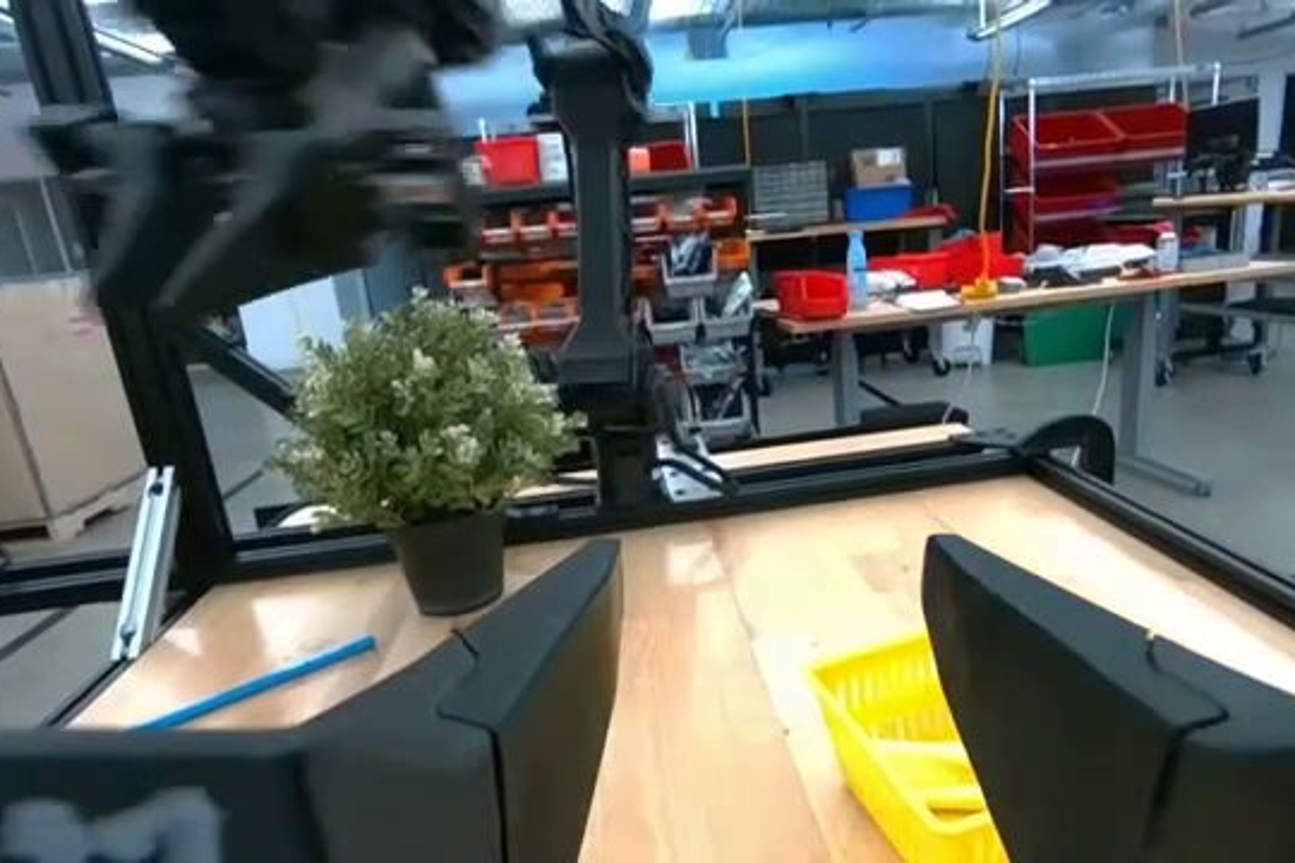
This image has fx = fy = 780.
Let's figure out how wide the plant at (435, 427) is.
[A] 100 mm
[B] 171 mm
[B] 171 mm
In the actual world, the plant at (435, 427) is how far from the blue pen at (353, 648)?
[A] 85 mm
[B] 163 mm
[B] 163 mm
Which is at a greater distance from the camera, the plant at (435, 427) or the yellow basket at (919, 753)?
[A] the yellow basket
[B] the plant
[B] the plant
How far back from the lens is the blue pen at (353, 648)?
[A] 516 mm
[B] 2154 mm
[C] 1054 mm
[A] 516 mm
